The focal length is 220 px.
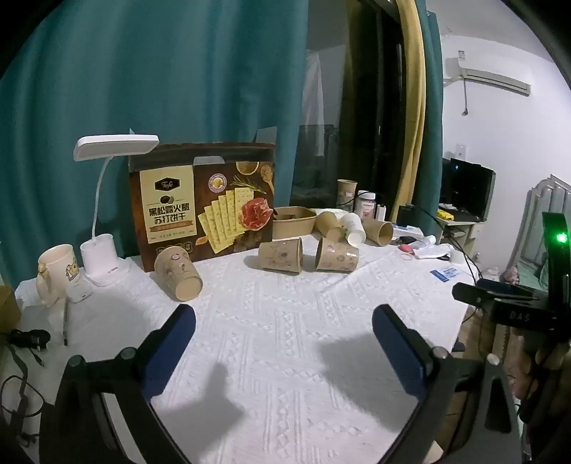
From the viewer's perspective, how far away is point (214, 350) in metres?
0.261

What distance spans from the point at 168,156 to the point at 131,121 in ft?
0.558

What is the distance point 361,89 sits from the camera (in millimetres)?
1063

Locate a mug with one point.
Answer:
(57, 268)

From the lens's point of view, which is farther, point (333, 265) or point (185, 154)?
point (333, 265)

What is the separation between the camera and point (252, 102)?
0.505m

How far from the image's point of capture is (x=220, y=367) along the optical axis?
237 millimetres

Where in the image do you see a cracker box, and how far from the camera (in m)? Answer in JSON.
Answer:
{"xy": [203, 199], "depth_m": 0.433}

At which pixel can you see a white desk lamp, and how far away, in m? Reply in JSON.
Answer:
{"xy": [100, 255], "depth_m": 0.350}

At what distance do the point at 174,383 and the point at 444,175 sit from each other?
200.6 cm

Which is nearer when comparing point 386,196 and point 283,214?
point 283,214

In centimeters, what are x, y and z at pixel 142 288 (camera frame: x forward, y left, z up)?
(35.9, 27.6, -8.8)

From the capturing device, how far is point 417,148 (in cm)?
93.4

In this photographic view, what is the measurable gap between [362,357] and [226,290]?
262 mm

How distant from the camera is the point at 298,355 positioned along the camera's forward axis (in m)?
0.267

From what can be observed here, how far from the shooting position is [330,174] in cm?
141.1

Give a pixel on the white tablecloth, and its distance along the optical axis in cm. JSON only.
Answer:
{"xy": [285, 338], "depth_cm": 29.4}

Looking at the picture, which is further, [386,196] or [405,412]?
[386,196]

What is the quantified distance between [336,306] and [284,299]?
92mm

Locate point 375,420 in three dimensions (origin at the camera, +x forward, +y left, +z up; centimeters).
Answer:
(16.9, -10.4, -20.0)

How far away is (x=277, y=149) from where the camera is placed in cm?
58.3
